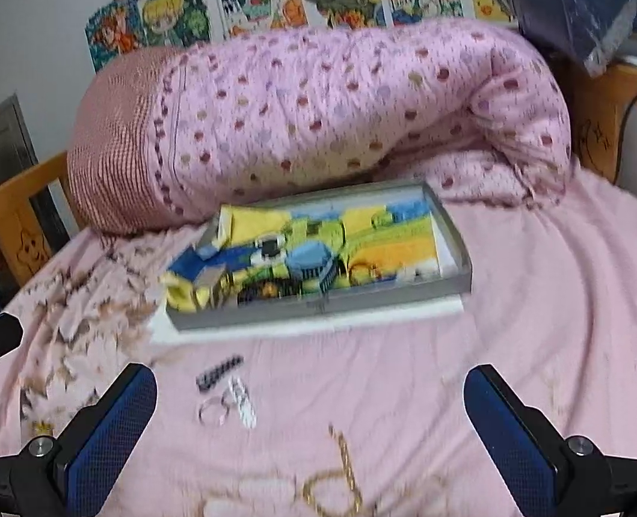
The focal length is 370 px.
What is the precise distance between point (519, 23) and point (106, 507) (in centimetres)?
84.8

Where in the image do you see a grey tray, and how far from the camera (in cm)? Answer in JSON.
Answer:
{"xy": [322, 309], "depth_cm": 38.6}

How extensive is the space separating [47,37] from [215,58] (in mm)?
1106

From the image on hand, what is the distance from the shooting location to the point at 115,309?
484 mm

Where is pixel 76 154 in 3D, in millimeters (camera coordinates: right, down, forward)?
(-498, -218, 625)

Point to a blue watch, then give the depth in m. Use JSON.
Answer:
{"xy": [310, 260], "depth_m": 0.424}

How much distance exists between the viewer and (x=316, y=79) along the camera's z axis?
1.704ft

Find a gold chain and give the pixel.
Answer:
[337, 487]

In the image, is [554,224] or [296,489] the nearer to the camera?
[296,489]

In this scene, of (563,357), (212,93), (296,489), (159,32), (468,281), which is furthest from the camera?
(159,32)

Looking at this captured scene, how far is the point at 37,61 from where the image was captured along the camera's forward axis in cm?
104.7

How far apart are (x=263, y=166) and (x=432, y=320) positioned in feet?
1.127

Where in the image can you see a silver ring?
[213, 412]

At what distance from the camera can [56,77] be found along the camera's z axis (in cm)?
109.4

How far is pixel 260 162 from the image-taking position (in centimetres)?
54.5

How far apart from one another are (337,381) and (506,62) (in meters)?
0.458

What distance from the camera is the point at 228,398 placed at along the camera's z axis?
0.320 meters

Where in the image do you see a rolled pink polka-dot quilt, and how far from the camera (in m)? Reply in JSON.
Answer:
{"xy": [316, 120], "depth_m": 0.503}

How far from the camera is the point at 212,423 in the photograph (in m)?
0.297

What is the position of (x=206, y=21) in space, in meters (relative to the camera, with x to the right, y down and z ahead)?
(-0.377, -0.813, 1.035)

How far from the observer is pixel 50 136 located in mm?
1218

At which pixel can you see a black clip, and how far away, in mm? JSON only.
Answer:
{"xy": [218, 373], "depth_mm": 349}

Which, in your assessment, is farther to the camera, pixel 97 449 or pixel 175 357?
pixel 175 357
